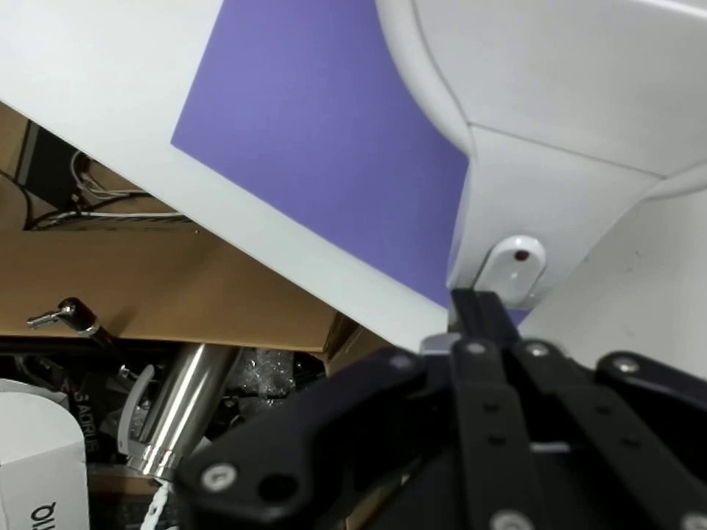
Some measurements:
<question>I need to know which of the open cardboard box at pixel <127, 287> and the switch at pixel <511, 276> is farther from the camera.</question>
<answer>The open cardboard box.</answer>
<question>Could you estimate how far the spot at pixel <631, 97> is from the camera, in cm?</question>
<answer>About 12.0cm.</answer>
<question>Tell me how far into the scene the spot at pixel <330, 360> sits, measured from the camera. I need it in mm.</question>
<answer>About 730mm.</answer>
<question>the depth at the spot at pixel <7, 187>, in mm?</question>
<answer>About 1301mm.</answer>
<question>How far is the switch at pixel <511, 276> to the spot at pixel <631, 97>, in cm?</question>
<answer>About 6.4cm.</answer>
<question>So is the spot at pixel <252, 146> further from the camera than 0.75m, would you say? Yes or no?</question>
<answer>No.</answer>
